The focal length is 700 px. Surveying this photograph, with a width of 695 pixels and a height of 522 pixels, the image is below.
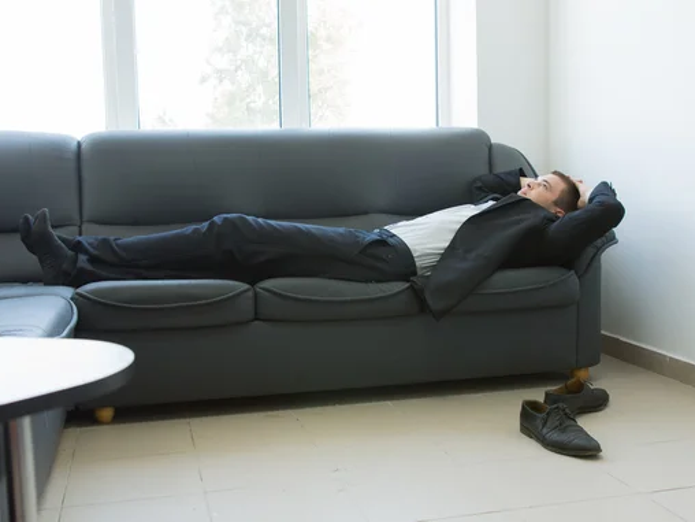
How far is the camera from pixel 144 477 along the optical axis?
1691 mm

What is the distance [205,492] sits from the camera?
1.59 meters

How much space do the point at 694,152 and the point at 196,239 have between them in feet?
5.55

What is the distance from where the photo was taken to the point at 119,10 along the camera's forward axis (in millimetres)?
3202

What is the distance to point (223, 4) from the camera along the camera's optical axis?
3341mm

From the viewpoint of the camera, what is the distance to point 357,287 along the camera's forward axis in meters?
2.22

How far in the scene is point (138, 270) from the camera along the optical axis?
227 cm

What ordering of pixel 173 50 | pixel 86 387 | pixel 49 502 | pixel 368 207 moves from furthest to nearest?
pixel 173 50, pixel 368 207, pixel 49 502, pixel 86 387

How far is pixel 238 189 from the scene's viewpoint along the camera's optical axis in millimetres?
2696

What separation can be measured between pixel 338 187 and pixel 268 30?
1.07m

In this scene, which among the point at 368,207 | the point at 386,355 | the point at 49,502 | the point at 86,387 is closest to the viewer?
the point at 86,387

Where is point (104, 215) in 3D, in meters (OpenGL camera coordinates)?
(-0.89, 0.17, -2.60)

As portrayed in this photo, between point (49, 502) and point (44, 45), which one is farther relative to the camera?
point (44, 45)

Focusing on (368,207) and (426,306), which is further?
(368,207)

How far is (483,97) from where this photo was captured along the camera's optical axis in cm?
332

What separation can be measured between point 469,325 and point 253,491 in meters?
0.99

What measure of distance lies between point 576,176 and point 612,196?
33.7 inches

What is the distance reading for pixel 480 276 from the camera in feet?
7.32

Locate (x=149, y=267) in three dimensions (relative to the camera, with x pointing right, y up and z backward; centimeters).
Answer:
(-64, -2, -229)

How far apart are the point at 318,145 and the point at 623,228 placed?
1272 mm

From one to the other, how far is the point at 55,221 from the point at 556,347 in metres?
1.84

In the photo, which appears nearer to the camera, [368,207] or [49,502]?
[49,502]

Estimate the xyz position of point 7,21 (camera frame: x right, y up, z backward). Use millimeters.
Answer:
(-1494, 1053, -3133)
